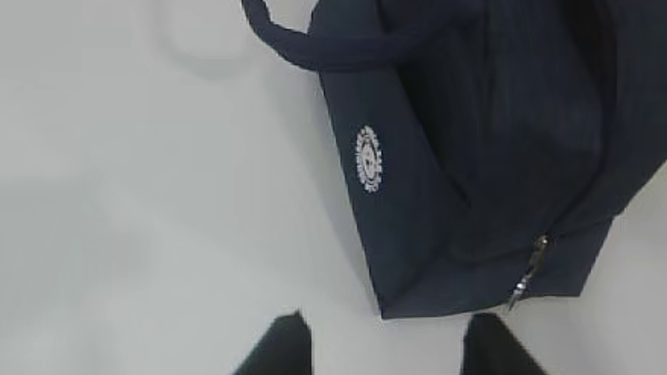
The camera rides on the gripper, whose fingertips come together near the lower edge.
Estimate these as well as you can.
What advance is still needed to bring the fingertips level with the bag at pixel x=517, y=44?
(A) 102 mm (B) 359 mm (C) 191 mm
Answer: C
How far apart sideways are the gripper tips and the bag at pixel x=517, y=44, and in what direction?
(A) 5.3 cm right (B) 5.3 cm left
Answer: A
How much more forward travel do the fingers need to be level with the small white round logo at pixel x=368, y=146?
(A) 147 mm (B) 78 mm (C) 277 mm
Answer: C
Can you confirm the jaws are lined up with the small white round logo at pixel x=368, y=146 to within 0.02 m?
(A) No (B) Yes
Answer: A
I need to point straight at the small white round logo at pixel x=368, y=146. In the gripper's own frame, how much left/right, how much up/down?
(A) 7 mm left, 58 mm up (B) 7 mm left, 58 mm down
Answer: B
